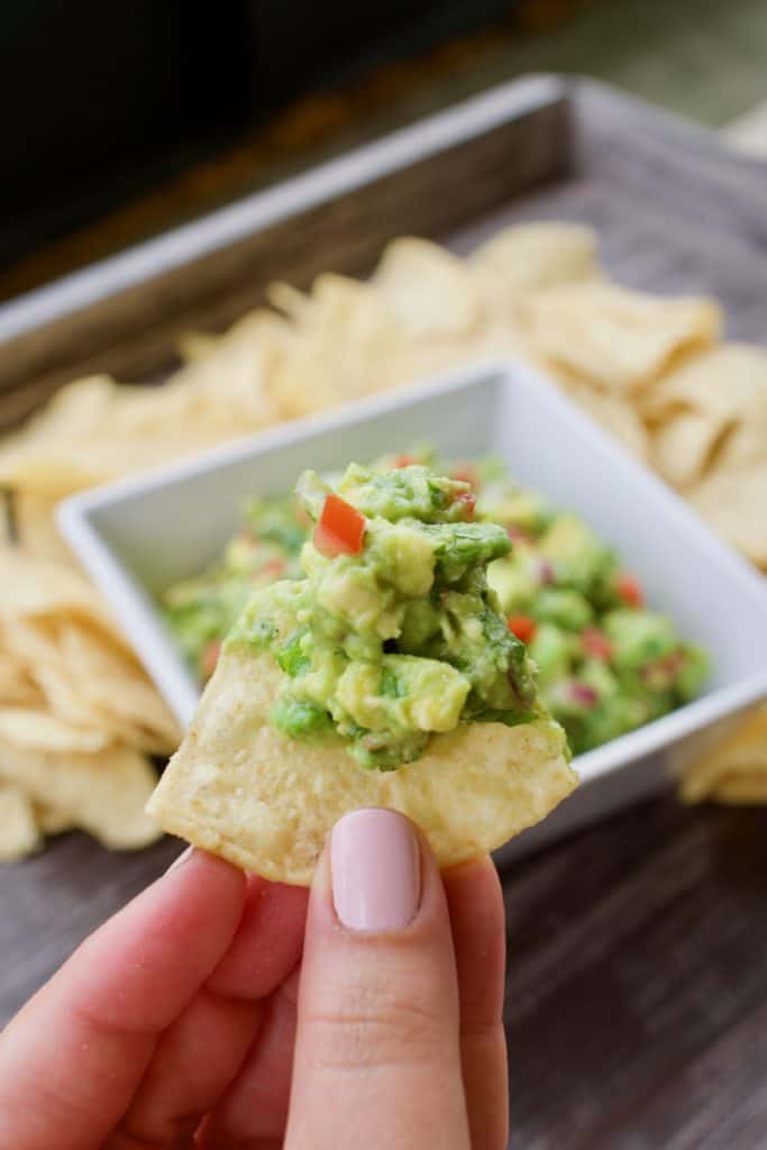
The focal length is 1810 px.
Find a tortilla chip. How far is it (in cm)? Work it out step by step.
Pixel: (323, 784)
Endpoints: (164, 774), (572, 787)
Apparent span = √((572 − 164)² + (787 − 774)²) = 408 px
Physical span ≈ 5.4 cm
Depth = focal length × physical span / apparent span = 1810 × 5.4 / 408 = 24.0 cm
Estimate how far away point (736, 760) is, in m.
0.341
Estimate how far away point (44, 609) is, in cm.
35.1
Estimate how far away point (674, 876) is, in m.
0.337
